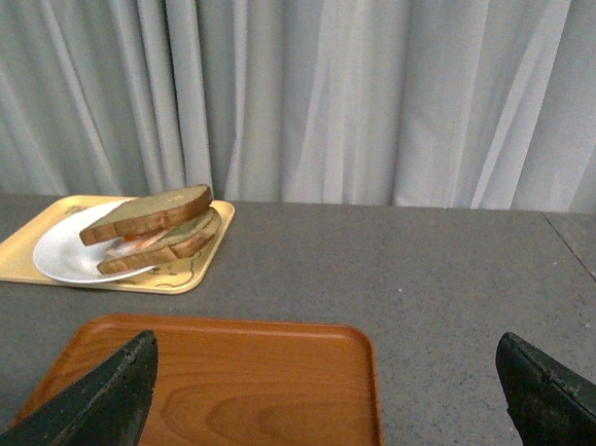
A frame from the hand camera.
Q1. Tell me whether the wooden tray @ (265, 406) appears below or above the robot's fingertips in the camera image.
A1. Below.

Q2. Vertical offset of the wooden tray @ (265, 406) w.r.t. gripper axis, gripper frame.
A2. Down: 22.9 cm.

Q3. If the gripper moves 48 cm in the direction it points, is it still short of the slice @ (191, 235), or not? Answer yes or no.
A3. No.

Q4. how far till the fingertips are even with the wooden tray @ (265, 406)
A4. 16.7 cm.

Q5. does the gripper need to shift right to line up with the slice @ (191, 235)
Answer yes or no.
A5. No.

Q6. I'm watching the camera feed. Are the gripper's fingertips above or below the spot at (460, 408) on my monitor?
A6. Above.

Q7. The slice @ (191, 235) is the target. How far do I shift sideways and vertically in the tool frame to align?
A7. Left: 12.6 cm and down: 15.1 cm.

